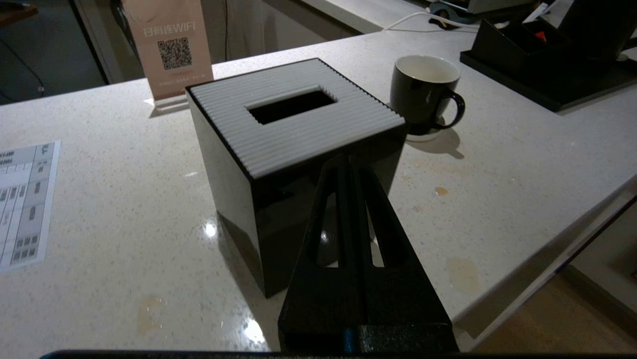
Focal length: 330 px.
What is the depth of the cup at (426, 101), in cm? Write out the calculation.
True size ≈ 11.6 cm
Endpoints: (420, 55), (431, 132)
Apparent size = √((431 - 420)² + (132 - 55)²) = 78 px
Distance from the camera = focal length × true size / apparent size = 330 × 11.6 / 78 = 49.1 cm
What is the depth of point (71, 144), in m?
0.43
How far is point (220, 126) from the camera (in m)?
0.23
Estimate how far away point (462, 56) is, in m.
0.70
